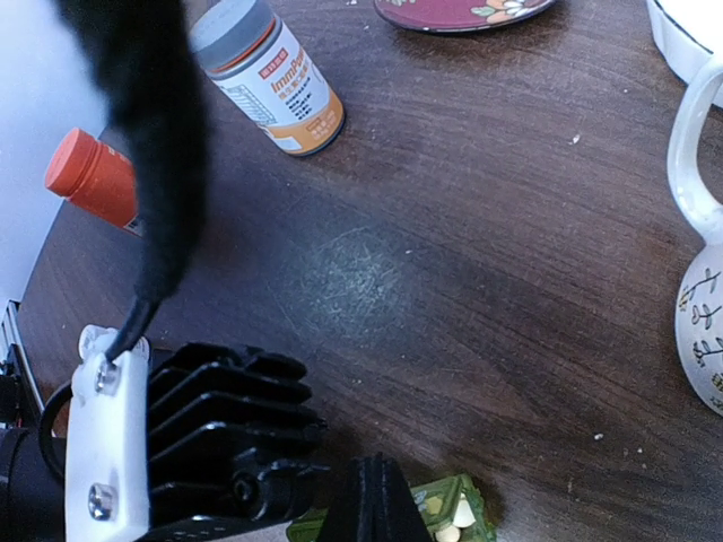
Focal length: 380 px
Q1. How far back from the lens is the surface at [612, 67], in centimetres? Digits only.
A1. 18.4

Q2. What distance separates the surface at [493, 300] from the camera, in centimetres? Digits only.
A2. 17.4

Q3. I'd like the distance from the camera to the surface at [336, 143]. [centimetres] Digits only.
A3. 24.5

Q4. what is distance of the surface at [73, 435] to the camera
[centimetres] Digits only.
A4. 7.0

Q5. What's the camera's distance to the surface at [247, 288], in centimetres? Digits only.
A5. 23.4

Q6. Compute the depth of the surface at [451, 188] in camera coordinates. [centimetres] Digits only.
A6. 20.1

